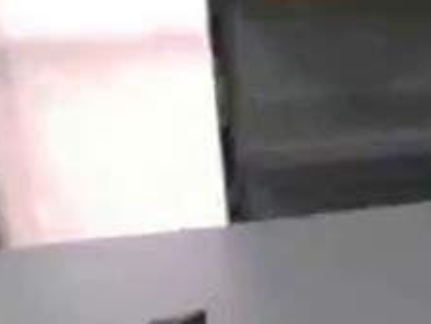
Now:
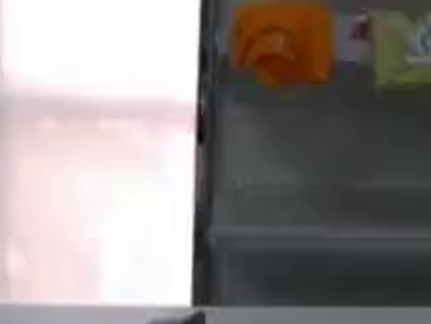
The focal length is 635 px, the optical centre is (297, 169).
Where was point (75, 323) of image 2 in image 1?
[124, 253]
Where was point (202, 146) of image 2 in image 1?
[219, 70]
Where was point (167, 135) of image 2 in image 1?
[181, 66]
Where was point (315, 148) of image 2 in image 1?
[330, 56]
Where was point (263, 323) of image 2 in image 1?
[315, 231]
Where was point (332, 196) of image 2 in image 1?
[354, 103]
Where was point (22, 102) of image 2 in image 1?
[23, 46]
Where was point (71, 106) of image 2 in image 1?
[75, 44]
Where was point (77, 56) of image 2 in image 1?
out of view
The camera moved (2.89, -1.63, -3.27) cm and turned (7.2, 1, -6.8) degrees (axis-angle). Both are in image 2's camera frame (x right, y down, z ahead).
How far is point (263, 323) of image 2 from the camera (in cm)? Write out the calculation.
Same point in image 1: (315, 231)
Lens distortion: small
Without the rotation = (315, 231) rotated by (-7.2, -1, 6.8) degrees = (292, 314)
Disparity in x = 292 - 263 = 29 px
Pixels from centre = 292 - 297 = -5 px
Depth = (focal length × move right - pixels from centre × move ahead) / disparity = (635 × 2.89 - (-5) × (-3.27)) / 29 = (1835.15 - 16.35) / 29 = 1818.8 / 29 = 62.7 cm
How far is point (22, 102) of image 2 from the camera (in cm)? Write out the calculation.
Same point in image 1: (23, 46)
Lens distortion: small
Without the rotation = (23, 46) rotated by (-7.2, -1, 6.8) degrees = (27, 95)
Disparity in y = 95 - 102 = -7 px, too small to triangulate
Depth by eye ≈ 171.0 cm
